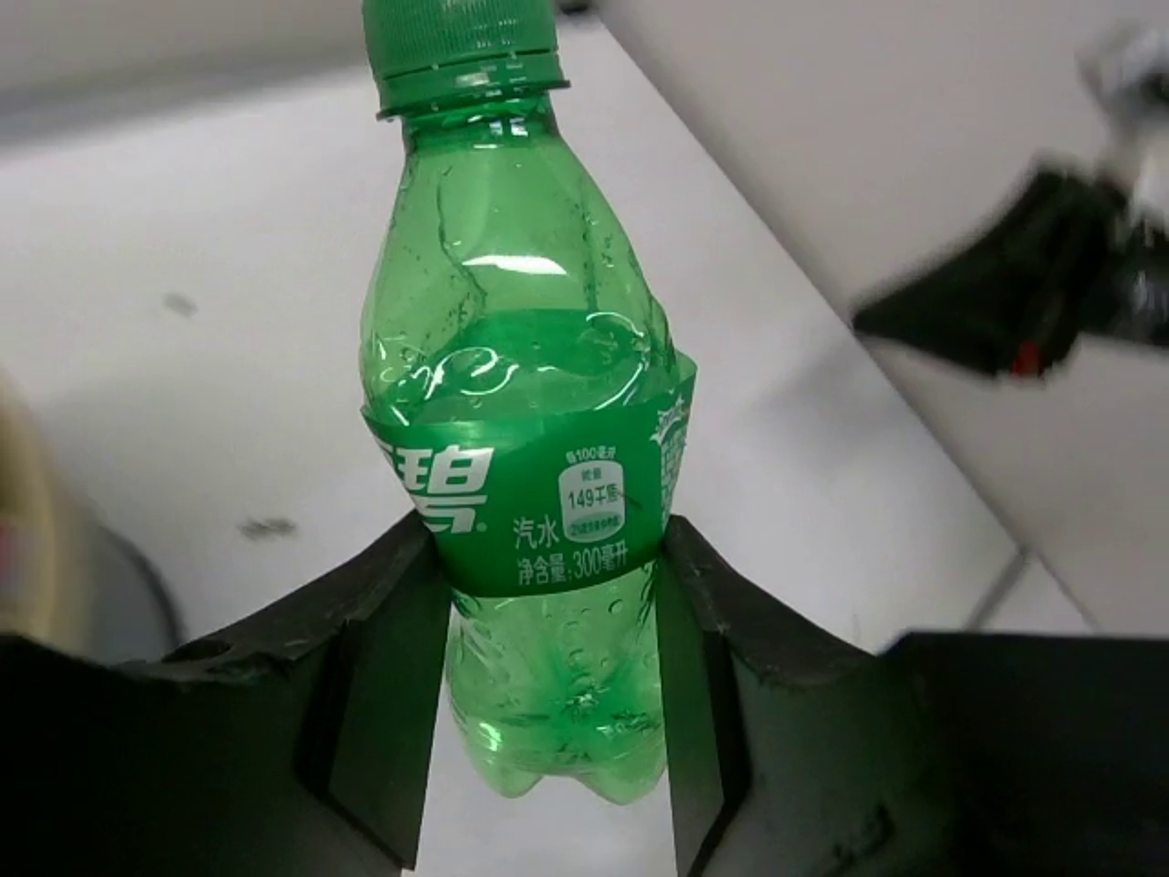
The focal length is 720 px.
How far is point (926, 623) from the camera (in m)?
0.61
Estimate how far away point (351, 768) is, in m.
0.08
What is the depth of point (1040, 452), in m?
0.64
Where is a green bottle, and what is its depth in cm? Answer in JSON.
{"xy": [530, 388], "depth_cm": 11.0}
